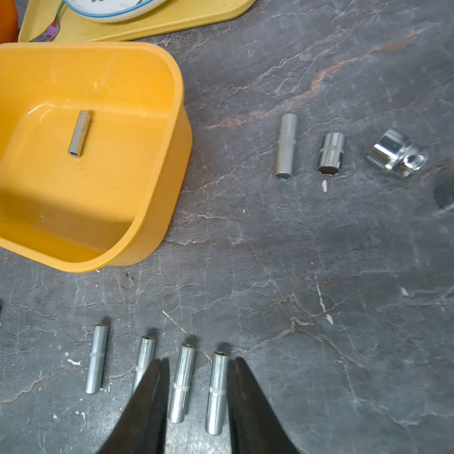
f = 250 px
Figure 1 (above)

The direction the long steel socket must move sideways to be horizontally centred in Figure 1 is right.
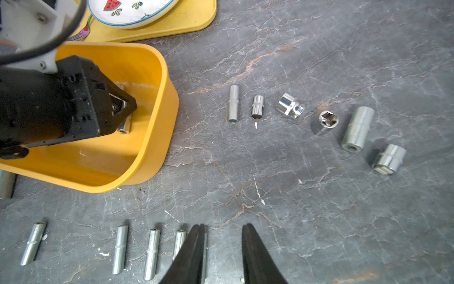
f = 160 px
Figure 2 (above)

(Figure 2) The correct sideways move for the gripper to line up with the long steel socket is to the right.
